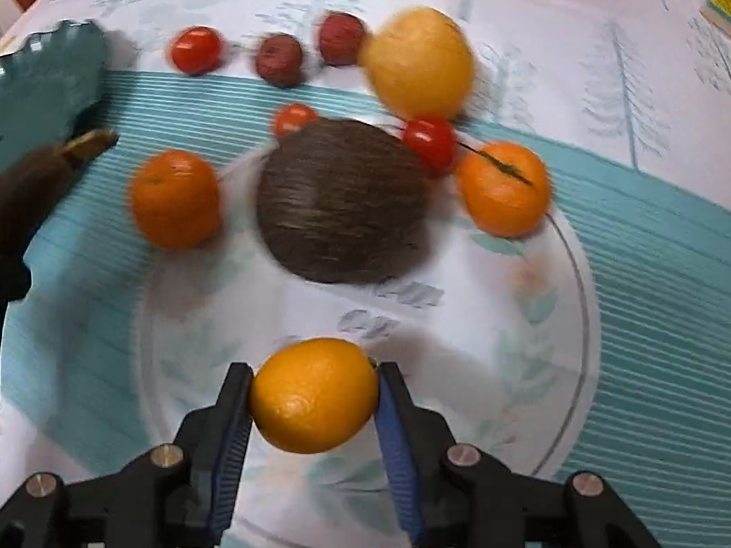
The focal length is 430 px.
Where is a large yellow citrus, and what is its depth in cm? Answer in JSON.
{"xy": [312, 395], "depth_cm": 10.0}
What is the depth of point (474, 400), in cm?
14.7
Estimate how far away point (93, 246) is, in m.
0.21
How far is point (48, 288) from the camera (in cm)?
20.6
